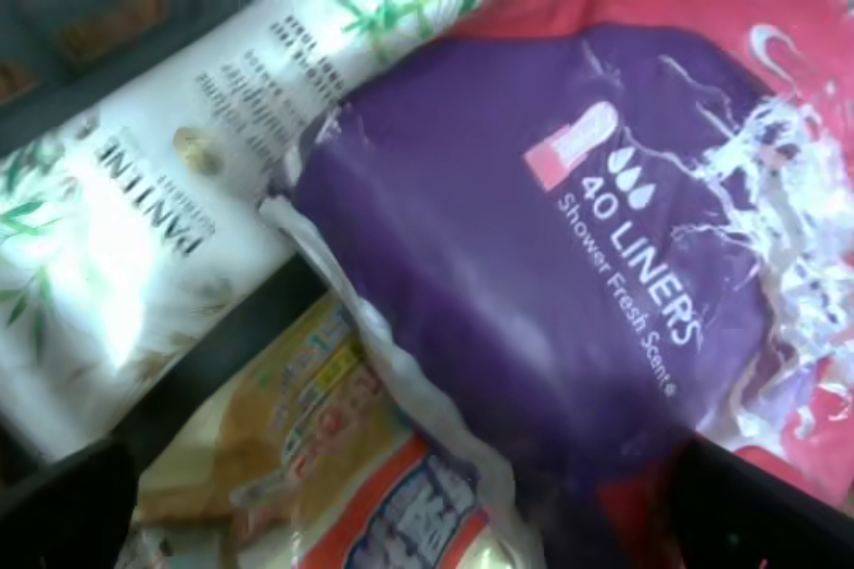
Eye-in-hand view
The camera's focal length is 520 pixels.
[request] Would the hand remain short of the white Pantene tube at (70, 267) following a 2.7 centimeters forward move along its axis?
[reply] Yes
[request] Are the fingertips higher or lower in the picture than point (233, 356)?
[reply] In the picture, the fingertips appear lower than point (233, 356).
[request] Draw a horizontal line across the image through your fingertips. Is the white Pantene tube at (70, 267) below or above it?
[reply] In the image, the white Pantene tube at (70, 267) is above the fingertips.
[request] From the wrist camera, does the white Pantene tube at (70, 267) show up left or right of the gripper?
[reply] From what I can see, left.
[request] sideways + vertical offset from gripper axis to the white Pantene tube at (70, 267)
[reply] It's 7.7 centimeters left and 2.2 centimeters up in the gripper's frame.
